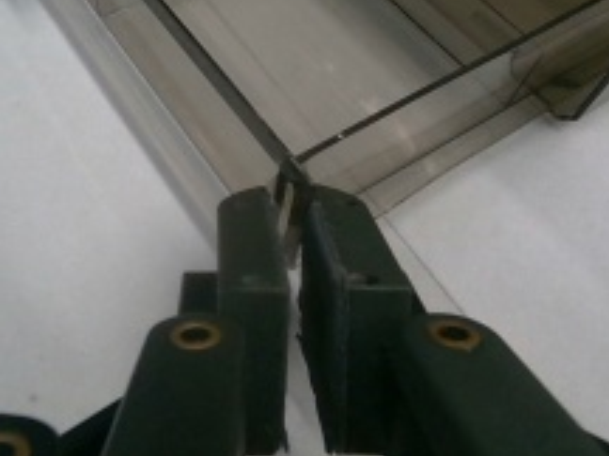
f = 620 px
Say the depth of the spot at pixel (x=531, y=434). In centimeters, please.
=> 5.6 centimeters.
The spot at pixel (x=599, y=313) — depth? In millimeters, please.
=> It's about 126 millimeters away.
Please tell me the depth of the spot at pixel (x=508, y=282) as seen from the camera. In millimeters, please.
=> 126 millimeters or so.
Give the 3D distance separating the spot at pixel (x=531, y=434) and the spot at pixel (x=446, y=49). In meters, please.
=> About 0.118 meters apart.
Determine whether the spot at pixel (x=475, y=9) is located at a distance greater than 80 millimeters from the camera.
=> yes
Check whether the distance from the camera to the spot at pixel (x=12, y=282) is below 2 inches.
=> no
